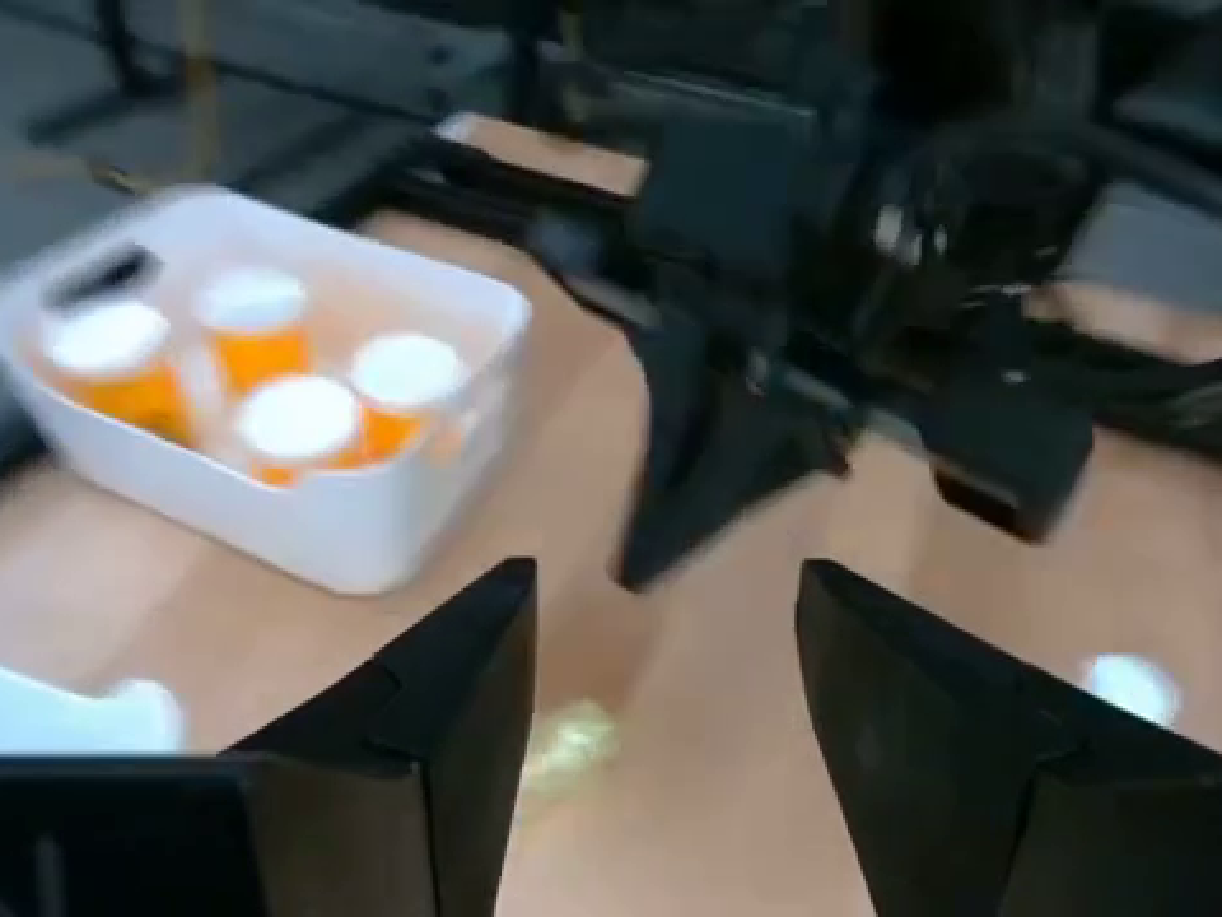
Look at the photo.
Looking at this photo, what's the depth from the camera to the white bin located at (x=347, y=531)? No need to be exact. approx. 31 centimeters
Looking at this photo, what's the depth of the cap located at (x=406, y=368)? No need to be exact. approx. 34 centimeters
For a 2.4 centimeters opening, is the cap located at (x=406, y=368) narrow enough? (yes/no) no
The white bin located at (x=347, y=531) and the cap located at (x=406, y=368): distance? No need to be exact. approx. 7 centimeters
